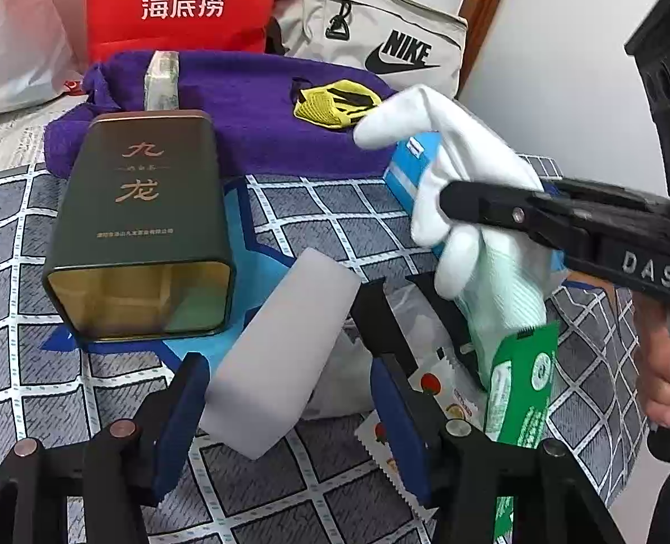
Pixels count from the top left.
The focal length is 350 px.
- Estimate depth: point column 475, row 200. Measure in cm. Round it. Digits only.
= 14
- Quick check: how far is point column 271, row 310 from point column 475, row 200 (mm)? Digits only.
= 97
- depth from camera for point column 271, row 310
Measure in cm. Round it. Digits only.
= 12
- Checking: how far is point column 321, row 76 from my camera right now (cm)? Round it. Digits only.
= 40
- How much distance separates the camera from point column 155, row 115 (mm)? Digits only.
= 168
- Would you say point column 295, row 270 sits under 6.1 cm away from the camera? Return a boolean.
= False
